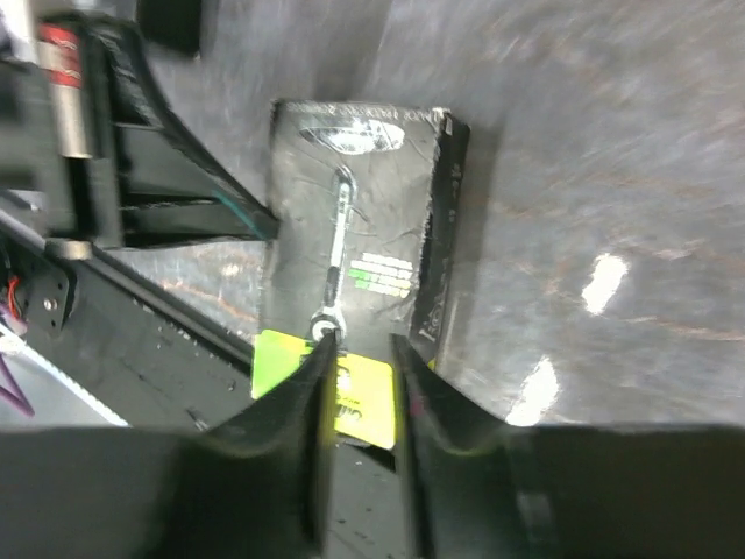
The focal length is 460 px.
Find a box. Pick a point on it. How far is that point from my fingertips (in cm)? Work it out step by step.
Where the fingertips would meet: pixel (365, 344), depth ≈ 14.9 cm
Box: pixel (366, 181), depth ≈ 23.4 cm
Forward = object depth − fingertip depth = 23.4 − 14.9 = 8.5 cm
Right of the fingertips ≈ -0.1 cm
Down from the fingertips ≈ -7.2 cm
Straight-line distance = √(forward² + right² + down²) = √(8.5² + (-0.1)² + (-7.2)²) = 11.1 cm
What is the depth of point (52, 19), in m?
0.170
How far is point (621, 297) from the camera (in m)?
0.243
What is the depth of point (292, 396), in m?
0.101
